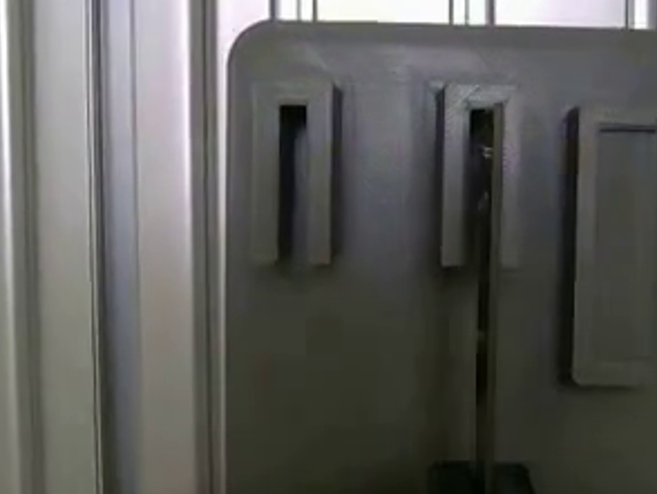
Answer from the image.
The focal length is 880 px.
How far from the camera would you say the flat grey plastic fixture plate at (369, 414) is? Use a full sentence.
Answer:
The depth of the flat grey plastic fixture plate at (369, 414) is 19.1 cm.
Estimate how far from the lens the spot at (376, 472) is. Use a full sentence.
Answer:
The photo places the spot at (376, 472) at a depth of 19.2 cm.
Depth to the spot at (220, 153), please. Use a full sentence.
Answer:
The distance from the camera to the spot at (220, 153) comes out to 19.7 cm.
